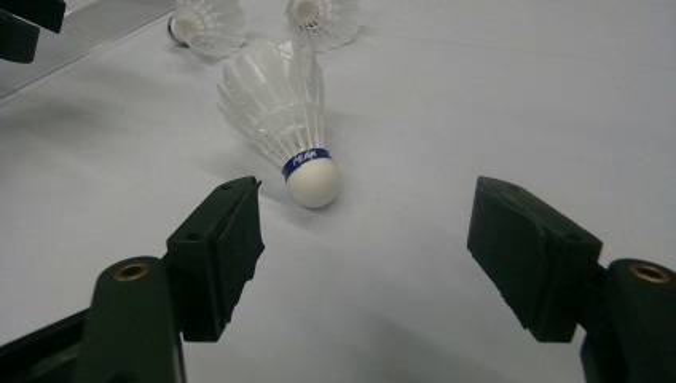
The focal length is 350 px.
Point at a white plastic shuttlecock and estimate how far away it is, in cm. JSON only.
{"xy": [271, 90], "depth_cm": 17.0}
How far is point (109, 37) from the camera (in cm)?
37.1
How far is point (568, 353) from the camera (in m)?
0.12
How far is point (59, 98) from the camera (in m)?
0.29
